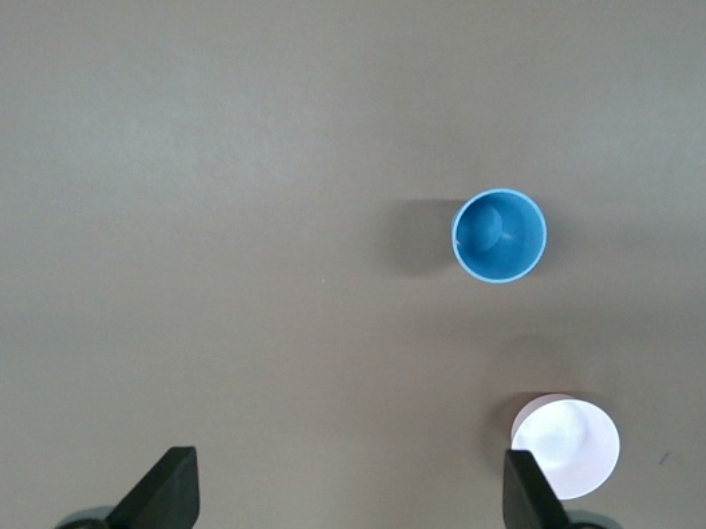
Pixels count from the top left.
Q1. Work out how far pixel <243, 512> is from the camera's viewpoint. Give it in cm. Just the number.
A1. 62.5

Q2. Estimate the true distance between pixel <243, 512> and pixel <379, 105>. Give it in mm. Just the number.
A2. 501

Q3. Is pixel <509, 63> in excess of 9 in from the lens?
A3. yes

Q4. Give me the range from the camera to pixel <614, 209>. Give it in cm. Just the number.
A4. 54.8

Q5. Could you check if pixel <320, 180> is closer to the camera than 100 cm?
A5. yes

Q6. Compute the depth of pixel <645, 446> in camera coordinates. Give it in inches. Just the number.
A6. 23.1

